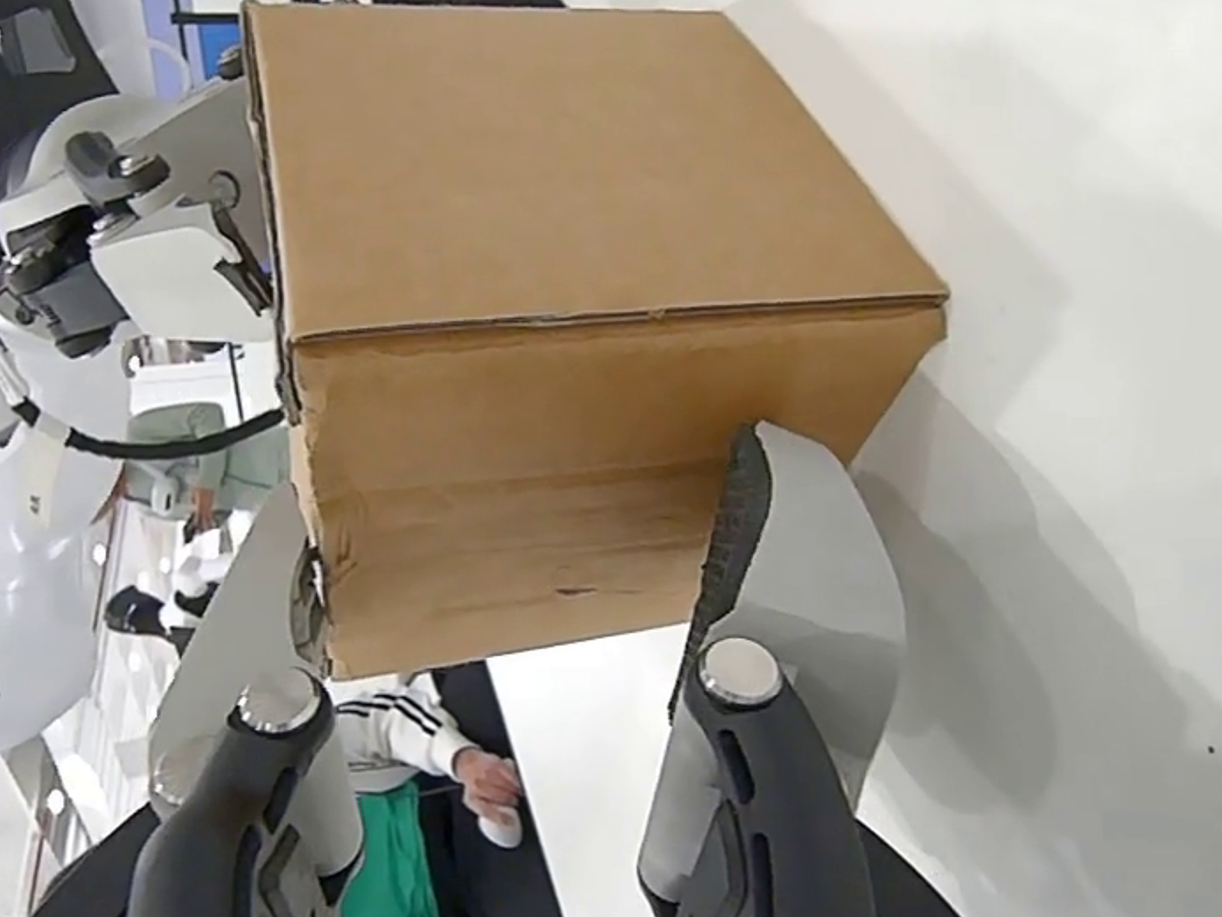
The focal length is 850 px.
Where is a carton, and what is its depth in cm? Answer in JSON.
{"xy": [591, 189], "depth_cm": 10.2}
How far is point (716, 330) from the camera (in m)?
0.096
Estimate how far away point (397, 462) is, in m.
0.102
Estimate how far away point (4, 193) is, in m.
0.218
